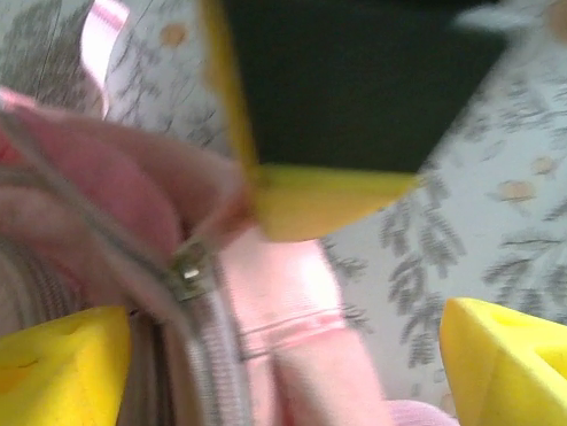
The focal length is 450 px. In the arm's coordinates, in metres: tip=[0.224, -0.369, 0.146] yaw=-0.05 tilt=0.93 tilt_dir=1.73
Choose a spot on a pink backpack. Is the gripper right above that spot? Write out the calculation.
Pink backpack: pixel (46, 215)
Where the gripper would land: (323, 338)
Gap right in the picture ≈ -0.103 m
Gap up in the picture ≈ 0.047 m
Picture right, in the arm's axes = (cos(yaw), sin(yaw)) = (cos(-0.05), sin(-0.05)) = (0.999, -0.050)
Picture up, in the arm's axes = (-sin(yaw), cos(yaw)) = (0.050, 0.999)
Move = gap right * picture right + gap up * picture up = -0.103 * (0.999, -0.050) + 0.047 * (0.050, 0.999) = (-0.101, 0.052) m
New position = tip + move = (0.224, -0.369) + (-0.101, 0.052) = (0.123, -0.317) m
Length of the move = sqrt((-0.101)^2 + 0.052^2) = 0.114 m
Lined up (within 0.02 m)? 0.114 >= 0.02, so no
